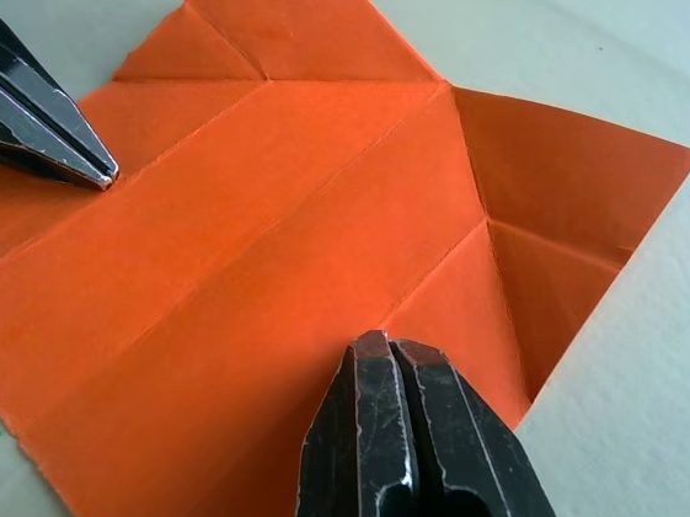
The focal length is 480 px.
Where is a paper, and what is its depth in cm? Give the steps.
Pixel: (313, 196)
Edges: (32, 456), (503, 97)
Apparent size = √((503 - 32)² + (456 - 97)²) = 592 px
Physical size ≈ 15.4 cm
Depth = focal length × physical size / apparent size = 480 × 15.4 / 592 = 12.5 cm
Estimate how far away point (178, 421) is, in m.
0.10
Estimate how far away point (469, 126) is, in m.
0.14
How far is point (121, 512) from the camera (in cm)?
9.0
